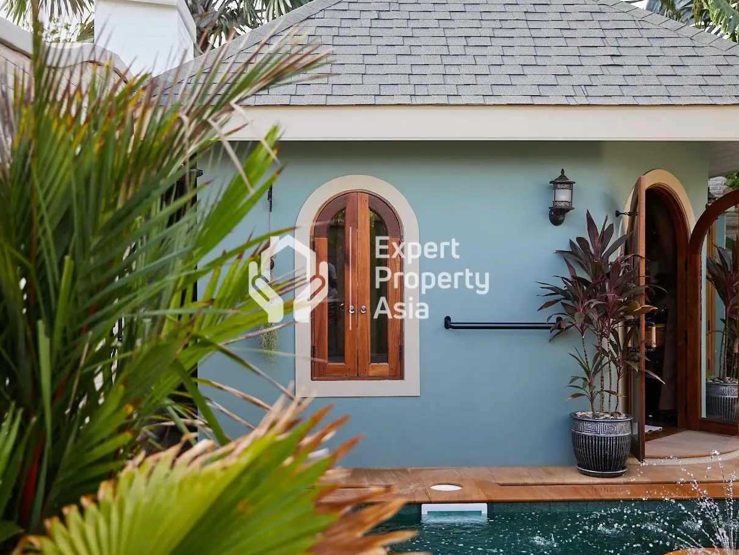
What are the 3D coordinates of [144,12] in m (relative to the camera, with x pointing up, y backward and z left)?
(2.45, -6.79, 2.08)

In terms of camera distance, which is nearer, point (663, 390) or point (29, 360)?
point (29, 360)

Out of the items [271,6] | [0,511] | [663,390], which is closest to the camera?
[0,511]

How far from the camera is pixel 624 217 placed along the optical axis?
644 centimetres

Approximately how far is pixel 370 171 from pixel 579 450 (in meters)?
2.87

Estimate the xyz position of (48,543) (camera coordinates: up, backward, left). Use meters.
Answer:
(-0.39, -1.07, 0.47)

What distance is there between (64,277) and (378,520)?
0.70 m

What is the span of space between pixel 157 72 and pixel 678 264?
5.32m

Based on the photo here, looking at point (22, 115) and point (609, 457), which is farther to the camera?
point (609, 457)

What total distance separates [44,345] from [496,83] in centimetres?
526

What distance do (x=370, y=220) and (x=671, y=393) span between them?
3.94m

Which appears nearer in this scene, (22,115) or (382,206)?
(22,115)

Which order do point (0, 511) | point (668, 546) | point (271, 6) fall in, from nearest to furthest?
point (0, 511), point (668, 546), point (271, 6)

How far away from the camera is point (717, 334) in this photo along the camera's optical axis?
914cm

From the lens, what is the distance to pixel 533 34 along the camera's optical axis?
6.68 metres

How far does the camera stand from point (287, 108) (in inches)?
226

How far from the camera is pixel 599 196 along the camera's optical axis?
20.9 ft

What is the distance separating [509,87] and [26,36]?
12.0ft

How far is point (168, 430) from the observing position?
2.00m

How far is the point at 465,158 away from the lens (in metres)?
6.30

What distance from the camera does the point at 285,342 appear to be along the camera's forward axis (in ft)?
20.4

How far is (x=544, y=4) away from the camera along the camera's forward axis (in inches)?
278

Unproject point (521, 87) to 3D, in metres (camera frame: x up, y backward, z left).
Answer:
(1.53, -5.93, -1.23)
